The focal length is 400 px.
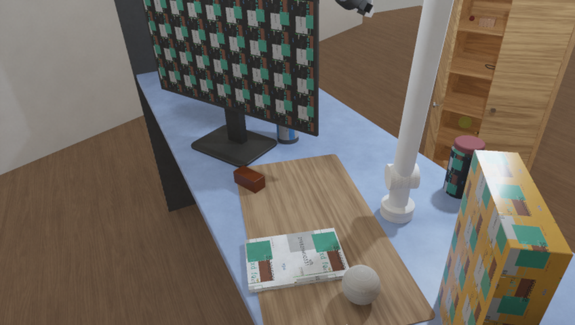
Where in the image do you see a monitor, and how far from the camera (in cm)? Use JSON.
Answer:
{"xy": [240, 66], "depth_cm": 100.7}

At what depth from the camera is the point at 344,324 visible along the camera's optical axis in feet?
2.16

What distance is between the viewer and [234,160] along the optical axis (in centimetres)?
109.1

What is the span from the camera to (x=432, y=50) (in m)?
0.63

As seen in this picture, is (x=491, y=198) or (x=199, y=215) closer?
(x=491, y=198)

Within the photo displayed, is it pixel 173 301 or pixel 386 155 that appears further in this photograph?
pixel 173 301

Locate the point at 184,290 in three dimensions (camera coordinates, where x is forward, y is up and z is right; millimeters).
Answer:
(1707, -552, -447)

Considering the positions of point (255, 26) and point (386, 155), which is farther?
point (386, 155)

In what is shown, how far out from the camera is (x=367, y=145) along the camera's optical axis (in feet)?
3.78

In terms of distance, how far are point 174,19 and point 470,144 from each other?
2.682 ft

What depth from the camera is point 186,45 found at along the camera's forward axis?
1097 mm

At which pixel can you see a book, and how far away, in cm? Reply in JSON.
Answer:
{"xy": [294, 260], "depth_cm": 77.0}

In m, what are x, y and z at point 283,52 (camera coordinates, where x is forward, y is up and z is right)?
(0.903, 0.252, -0.009)

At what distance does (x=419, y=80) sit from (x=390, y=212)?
1.009 ft

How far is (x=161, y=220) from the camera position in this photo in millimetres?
2104

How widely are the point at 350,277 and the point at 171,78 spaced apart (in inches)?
33.12

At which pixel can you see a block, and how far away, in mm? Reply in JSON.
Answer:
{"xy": [249, 179], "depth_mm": 965}

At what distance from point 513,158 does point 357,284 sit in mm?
308

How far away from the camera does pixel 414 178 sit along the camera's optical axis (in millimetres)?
809

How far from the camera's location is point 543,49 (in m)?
1.69

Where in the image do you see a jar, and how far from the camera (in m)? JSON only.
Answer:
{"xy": [460, 164], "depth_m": 0.877}
